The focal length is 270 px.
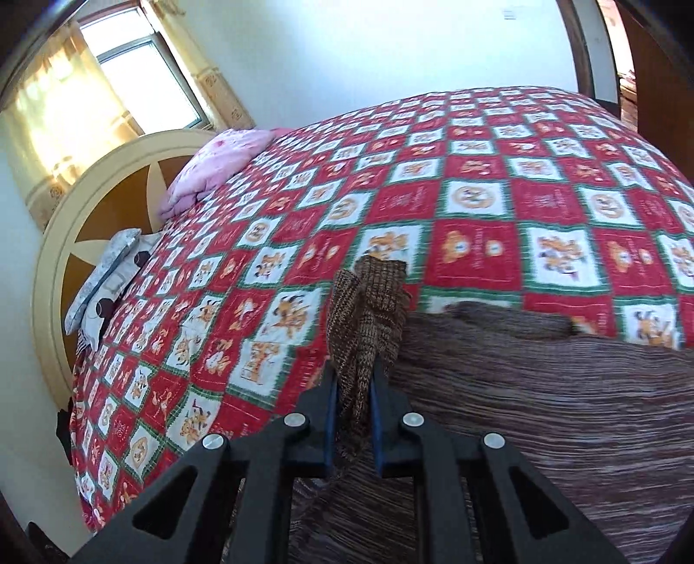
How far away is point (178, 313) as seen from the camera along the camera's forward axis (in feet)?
1.375

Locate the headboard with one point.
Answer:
(87, 208)

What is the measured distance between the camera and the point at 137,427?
0.892ft

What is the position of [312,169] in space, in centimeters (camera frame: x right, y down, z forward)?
(-9.1, -30.9, 58.6)

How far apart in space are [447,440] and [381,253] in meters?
0.246

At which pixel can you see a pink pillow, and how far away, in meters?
[217,169], 0.947 meters

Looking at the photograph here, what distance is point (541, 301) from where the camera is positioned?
0.601 ft

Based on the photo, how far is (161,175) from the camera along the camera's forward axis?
106.8cm

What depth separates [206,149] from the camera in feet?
3.481

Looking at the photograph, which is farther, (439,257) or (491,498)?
(439,257)

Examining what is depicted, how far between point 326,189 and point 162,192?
1.214 metres

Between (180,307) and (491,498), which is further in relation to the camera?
(180,307)

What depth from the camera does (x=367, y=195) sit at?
1.280 ft

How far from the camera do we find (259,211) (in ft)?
1.783

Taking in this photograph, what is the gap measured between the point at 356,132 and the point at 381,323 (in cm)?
73.9

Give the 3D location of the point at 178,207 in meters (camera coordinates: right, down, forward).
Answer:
(-0.808, -0.427, 1.015)

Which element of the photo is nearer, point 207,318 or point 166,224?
point 207,318

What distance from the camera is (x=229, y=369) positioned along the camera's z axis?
0.284 metres

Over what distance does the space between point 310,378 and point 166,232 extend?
1.074 meters
